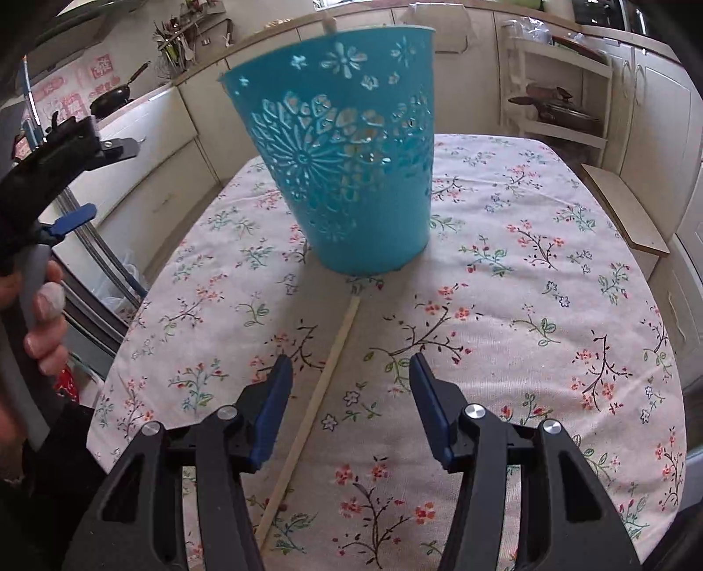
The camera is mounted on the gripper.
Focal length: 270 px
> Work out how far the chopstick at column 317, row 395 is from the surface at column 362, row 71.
16.5 centimeters
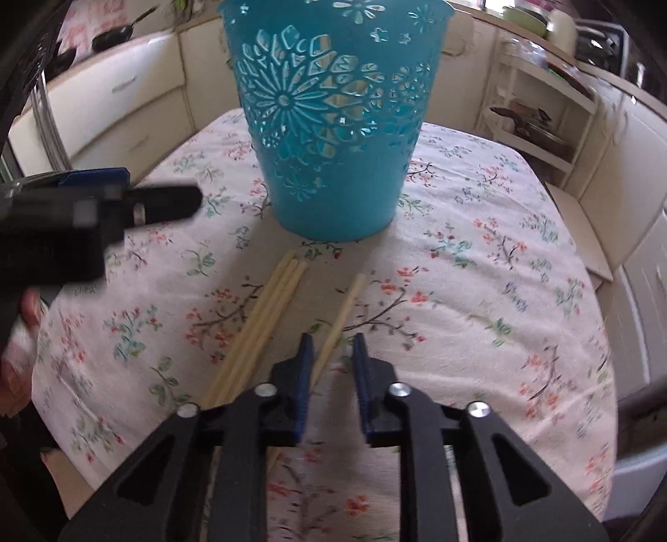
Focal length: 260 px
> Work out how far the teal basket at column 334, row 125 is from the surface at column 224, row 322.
11.8 centimeters
